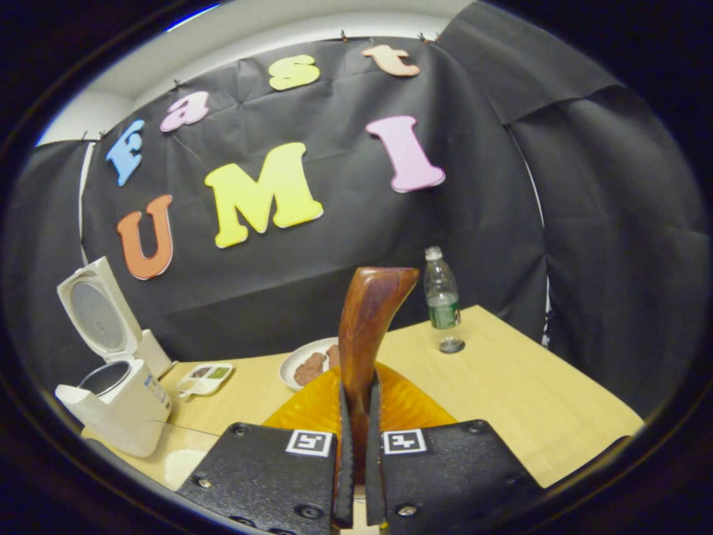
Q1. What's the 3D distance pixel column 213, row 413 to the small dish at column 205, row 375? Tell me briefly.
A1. The distance is about 181 millimetres.

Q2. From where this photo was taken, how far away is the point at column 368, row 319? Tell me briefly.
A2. About 99 millimetres from the camera.

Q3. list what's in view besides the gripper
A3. There's a white appliance with its lid open, a small divided tray, a white plate with brown food, a clear bottle with a green label, a dark wooden handle in the gripper, an amber object behind it, and colorful letters on the backdrop.

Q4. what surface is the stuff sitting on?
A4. It's sitting on a light wood-toned table.

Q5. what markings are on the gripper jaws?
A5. Each side has a square black-and-white fiducial-style tag on it.

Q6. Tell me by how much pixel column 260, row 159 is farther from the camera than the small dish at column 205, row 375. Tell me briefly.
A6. About 178 millimetres further away.

